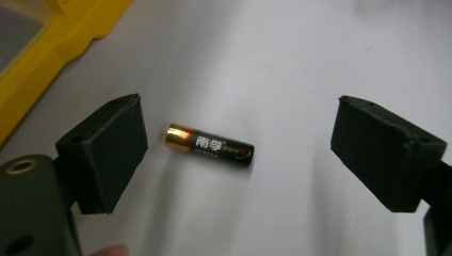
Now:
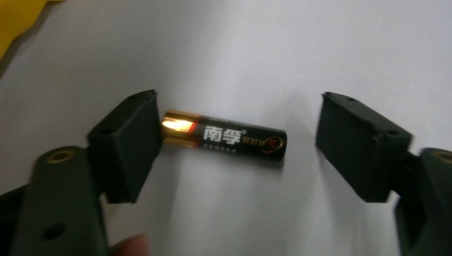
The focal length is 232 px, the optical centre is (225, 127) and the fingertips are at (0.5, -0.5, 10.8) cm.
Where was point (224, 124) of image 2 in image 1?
[211, 136]
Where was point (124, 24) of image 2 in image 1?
[145, 58]
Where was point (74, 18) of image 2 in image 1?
[107, 52]
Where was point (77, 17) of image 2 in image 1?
[110, 51]
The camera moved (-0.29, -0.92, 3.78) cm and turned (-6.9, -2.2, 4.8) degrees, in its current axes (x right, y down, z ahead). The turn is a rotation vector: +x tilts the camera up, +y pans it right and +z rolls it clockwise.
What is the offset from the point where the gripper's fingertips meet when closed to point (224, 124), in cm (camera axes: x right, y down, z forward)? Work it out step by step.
Match in image 1: (211, 136)
Lens distortion: small
Corrected for the turn = (211, 136) rotated by (6.9, 2.2, -4.8) degrees = (220, 109)
Disparity in y = 109 − 124 = -15 px
Pixels from centre = 109 − 127 = -18 px
Depth = (focal length × move down − pixels from centre × move ahead) / disparity = (232 × (-0.92) − (-18) × 3.78) / (-15) = (-213.44 − (-68.04)) / (-15) = -145.4 / (-15) = 9.7 cm
Right of the camera = (x − centre x) × depth / focal length = (224 − 225) × 9.7 / 232 = 0.0 cm
Down from the camera = (y − centre y) × depth / focal length = (124 − 127) × 9.7 / 232 = -0.1 cm
From the fingertips = (right, down, depth) − fingertips = (0.0, -0.1, 9.7) − (0.5, -0.5, 10.8) = (-0.5, 0.4, -1.1) cm
Would the fingertips close on that exact spot? yes
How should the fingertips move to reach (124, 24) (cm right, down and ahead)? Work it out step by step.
Match in image 1: (145, 58)
Lens distortion: small
Corrected for the turn = (145, 58) rotated by (6.9, 2.2, -4.8) degrees = (145, 34)
Disparity in x = 145 − 124 = 21 px
Pixels from centre = 145 − 225 = -80 px
Depth = (focal length × move right − pixels from centre × move ahead) / disparity = (232 × (-0.29) − (-80) × 3.78) / 21 = (-67.28 − (-302.4)) / 21 = 235.12 / 21 = 11.2 cm
Right of the camera = (x − centre x) × depth / focal length = (124 − 225) × 11.2 / 232 = -4.9 cm
Down from the camera = (y − centre y) × depth / focal length = (24 − 127) × 11.2 / 232 = -5.0 cm
From the fingertips = (right, down, depth) − fingertips = (-4.9, -5.0, 11.2) − (0.5, -0.5, 10.8) = (-5.4, -4.5, 0.4) cm
Would the fingertips close on that exact spot? no
